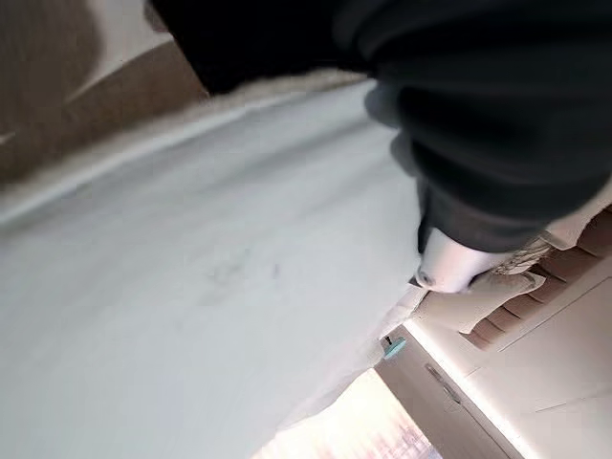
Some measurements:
<question>Depth-wise, which is further back, the point at (553, 213) or the point at (524, 95)?</question>
<answer>The point at (553, 213)</answer>
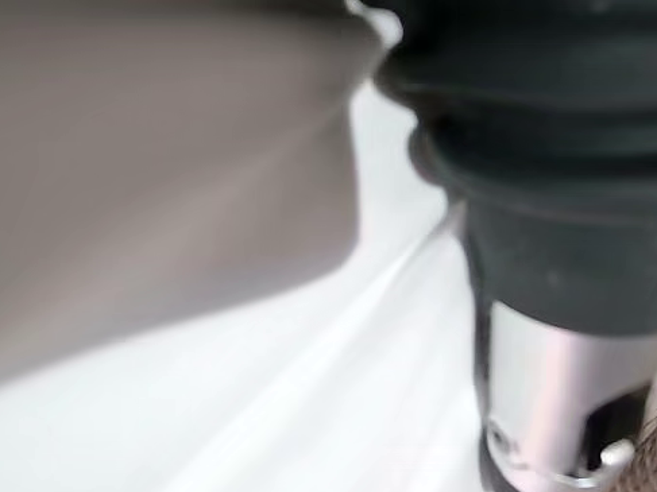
<question>Depth-wise, which is further back, the point at (622, 339) or the point at (390, 59)?</question>
<answer>The point at (622, 339)</answer>
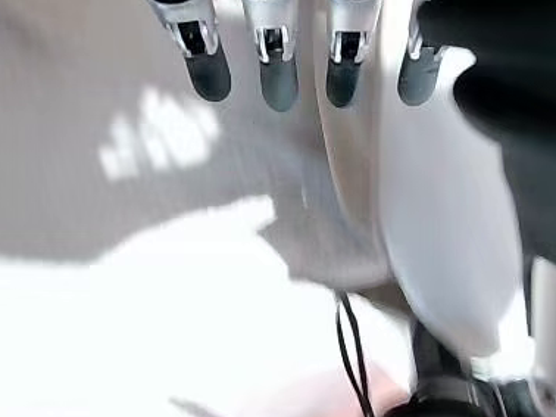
<question>Depth-wise, which is further back, the point at (361, 18) or the point at (528, 75)?</question>
<answer>The point at (361, 18)</answer>
